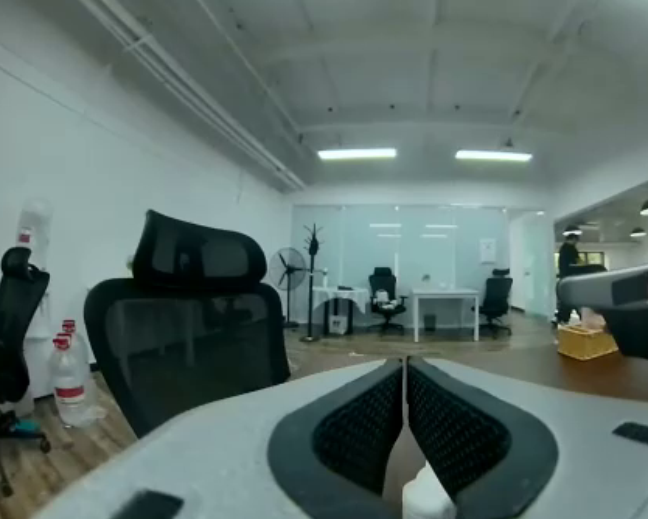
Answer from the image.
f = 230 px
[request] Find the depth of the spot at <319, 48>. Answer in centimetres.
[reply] 221.6 centimetres
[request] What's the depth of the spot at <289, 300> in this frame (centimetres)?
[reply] 458.9 centimetres
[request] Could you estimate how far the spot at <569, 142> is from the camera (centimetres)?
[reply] 233.3 centimetres
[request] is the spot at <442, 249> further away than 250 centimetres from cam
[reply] Yes
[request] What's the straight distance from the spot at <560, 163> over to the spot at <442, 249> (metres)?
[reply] 2.943 metres
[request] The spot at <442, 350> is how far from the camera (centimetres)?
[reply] 262.9 centimetres
